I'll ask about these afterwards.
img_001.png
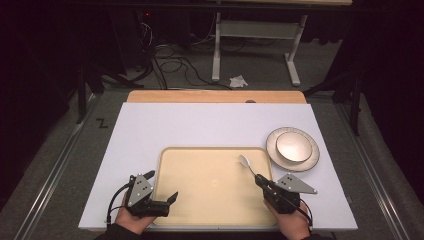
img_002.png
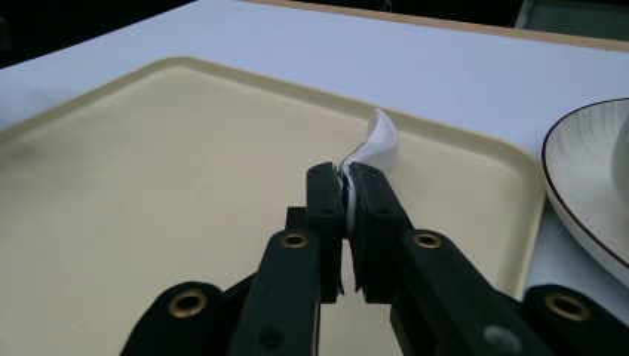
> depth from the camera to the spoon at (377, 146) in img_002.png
Around 174 millimeters
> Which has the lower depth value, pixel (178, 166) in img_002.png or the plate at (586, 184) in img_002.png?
The plate at (586, 184) in img_002.png
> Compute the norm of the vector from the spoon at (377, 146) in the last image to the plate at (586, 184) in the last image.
Around 126 millimeters
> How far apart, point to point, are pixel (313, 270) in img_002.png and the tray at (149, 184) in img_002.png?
Around 199 millimeters
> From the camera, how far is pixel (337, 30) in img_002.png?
Around 414 millimeters
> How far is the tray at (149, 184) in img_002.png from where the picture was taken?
Around 225 millimeters
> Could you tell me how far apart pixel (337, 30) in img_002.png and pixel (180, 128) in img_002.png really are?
Around 251 millimeters
